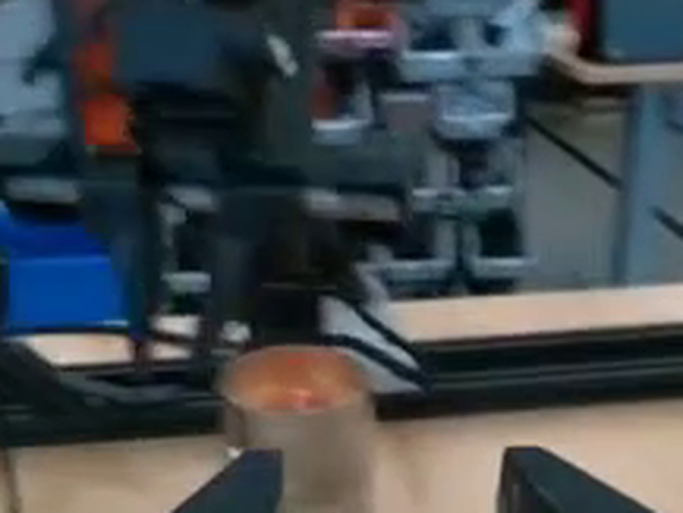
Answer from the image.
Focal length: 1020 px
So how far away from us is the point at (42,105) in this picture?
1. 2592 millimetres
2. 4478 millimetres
1
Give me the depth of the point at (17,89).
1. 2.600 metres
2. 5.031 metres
1
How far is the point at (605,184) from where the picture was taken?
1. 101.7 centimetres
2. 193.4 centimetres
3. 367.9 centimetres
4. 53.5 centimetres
3
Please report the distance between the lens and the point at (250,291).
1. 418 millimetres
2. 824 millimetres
1
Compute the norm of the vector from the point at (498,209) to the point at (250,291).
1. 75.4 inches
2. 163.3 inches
1
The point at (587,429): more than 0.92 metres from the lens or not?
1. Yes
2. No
2
